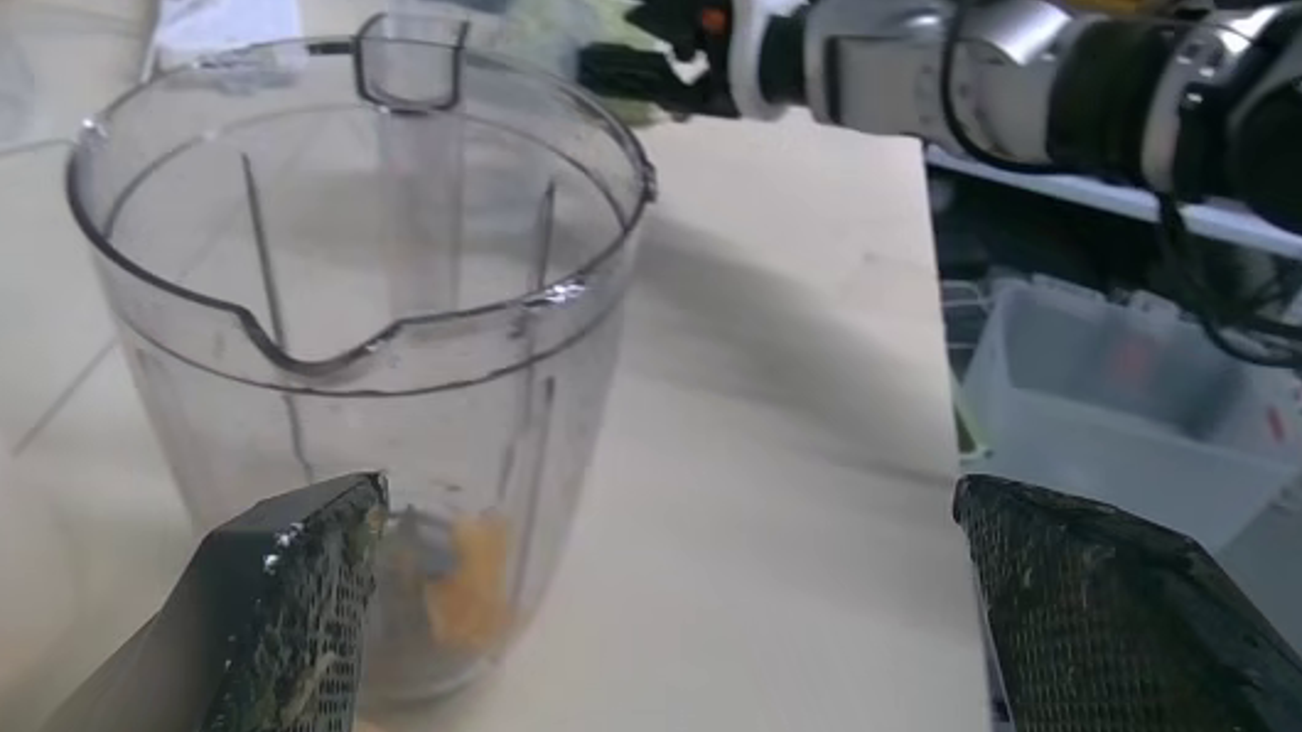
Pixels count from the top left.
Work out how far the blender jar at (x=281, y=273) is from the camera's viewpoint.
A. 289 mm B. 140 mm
A
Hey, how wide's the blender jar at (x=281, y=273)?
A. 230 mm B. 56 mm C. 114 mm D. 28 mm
C
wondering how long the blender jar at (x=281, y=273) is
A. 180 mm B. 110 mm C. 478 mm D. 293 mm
A
